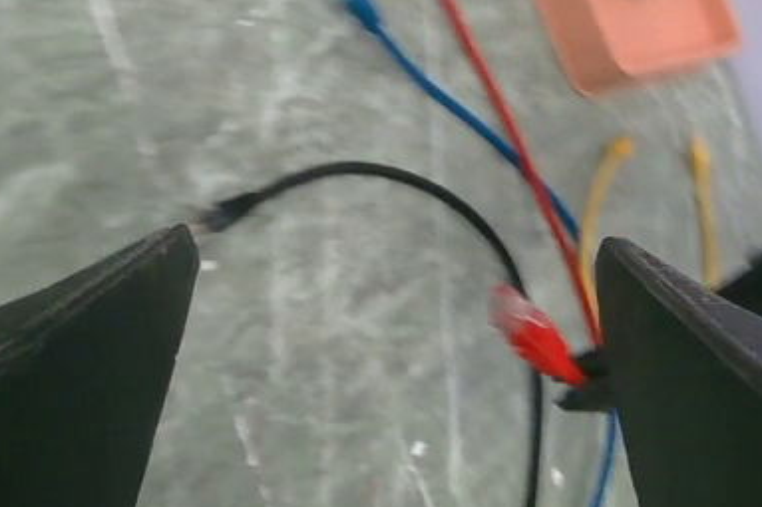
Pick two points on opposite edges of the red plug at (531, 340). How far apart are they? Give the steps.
Physical size ≈ 1.4 cm
Edge pixels: (517, 353), (554, 323)
Apparent size = sqrt((554 - 517)^2 + (353 - 323)^2) = 48 px
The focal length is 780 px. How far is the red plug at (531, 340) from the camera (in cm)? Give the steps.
Distance from the camera = focal length * physical size / apparent size = 780 * 1.4 / 48 = 22.8 cm
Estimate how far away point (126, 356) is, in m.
0.117
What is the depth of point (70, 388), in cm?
10.0
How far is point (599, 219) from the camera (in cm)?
53.7
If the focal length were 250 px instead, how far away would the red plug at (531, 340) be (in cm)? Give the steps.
Distance from the camera = focal length * physical size / apparent size = 250 * 1.4 / 48 = 7.3 cm
